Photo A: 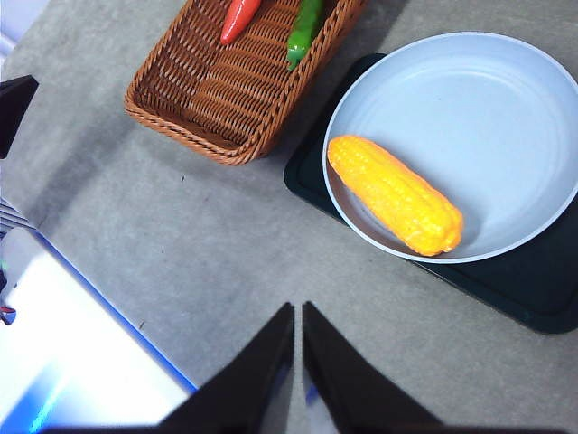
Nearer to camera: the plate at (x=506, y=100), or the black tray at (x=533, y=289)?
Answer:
the black tray
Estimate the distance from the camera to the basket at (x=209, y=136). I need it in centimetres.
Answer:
41.0 centimetres
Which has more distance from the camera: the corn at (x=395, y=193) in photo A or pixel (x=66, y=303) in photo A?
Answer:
pixel (x=66, y=303) in photo A
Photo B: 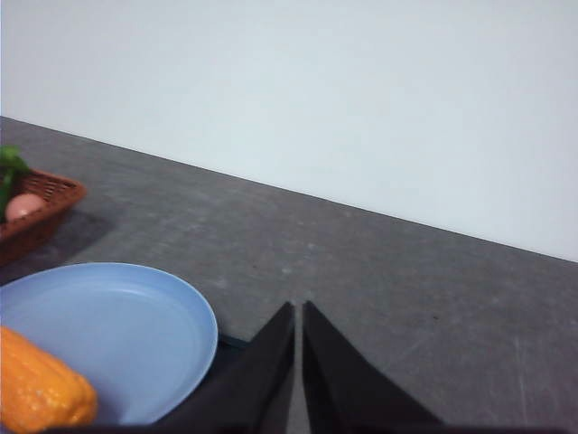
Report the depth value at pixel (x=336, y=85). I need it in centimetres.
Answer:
65.7 centimetres
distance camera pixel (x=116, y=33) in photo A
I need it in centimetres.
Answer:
59.5 centimetres
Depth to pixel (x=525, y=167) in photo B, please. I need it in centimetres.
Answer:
64.3 centimetres
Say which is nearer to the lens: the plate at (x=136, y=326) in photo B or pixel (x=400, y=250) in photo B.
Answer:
the plate at (x=136, y=326) in photo B
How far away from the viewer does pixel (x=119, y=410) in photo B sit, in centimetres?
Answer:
29.3 centimetres
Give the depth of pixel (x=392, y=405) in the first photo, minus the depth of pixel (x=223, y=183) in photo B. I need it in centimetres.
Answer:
-66.4 centimetres
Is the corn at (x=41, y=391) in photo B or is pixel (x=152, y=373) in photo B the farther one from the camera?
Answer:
pixel (x=152, y=373) in photo B
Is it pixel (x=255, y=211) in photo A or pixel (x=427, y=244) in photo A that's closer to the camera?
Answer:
pixel (x=427, y=244) in photo A
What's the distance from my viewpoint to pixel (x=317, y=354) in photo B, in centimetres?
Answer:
8.8 centimetres
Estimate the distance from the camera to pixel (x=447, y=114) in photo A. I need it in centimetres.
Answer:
35.4 centimetres
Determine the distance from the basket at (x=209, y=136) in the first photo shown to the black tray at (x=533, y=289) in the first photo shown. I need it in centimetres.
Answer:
31.2 centimetres
